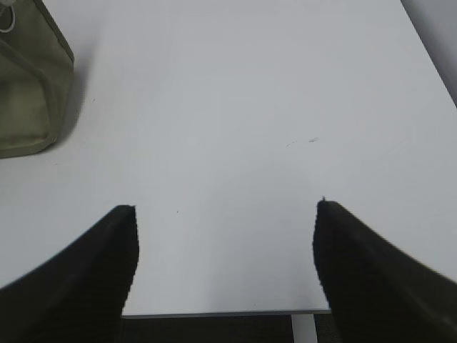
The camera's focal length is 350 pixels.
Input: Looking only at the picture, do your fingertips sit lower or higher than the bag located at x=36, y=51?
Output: The fingertips are lower in the picture.
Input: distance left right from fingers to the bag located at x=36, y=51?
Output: Close to 20.8 cm left.
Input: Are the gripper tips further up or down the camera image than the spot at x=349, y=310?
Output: The gripper tips are further up in the camera image.
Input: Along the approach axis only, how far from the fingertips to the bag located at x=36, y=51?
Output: 31.7 cm more.
